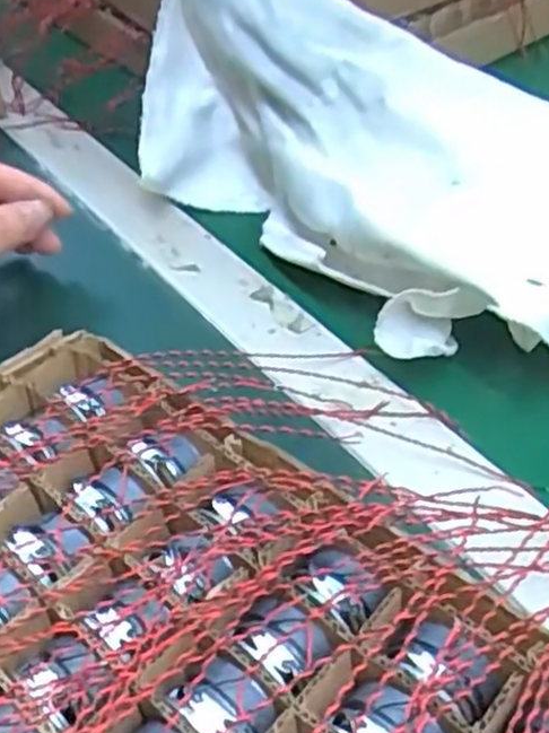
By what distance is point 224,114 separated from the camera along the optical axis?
47.1 cm

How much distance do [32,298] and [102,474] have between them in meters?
0.181

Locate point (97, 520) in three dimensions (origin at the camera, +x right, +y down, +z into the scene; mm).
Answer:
(-61, 53, 279)

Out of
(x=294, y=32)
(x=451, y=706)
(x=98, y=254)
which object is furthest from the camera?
(x=98, y=254)

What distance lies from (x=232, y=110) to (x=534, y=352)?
0.716 feet

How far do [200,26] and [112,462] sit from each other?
0.830 feet

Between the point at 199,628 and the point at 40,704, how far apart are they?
0.050 meters

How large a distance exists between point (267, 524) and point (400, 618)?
0.055 m

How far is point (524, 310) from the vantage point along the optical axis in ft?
1.056

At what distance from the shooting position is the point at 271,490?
10.98 inches

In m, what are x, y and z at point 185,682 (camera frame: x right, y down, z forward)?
(-0.026, 0.094, 0.235)

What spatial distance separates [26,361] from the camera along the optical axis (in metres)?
0.335

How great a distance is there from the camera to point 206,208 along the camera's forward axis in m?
0.480

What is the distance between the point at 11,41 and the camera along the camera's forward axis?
2.072ft

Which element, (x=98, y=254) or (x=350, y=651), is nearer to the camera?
(x=350, y=651)

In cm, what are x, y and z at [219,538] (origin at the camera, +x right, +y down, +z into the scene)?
(-1.8, 5.7, 26.8)

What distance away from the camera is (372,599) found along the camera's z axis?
0.249m

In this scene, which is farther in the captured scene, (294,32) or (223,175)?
(223,175)

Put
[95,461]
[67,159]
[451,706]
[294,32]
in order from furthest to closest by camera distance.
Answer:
[67,159] → [294,32] → [95,461] → [451,706]

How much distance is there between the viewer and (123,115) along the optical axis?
54.2cm

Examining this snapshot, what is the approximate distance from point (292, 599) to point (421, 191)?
21.3 cm

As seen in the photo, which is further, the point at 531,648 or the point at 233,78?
the point at 233,78

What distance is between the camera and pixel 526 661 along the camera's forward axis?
0.231 m
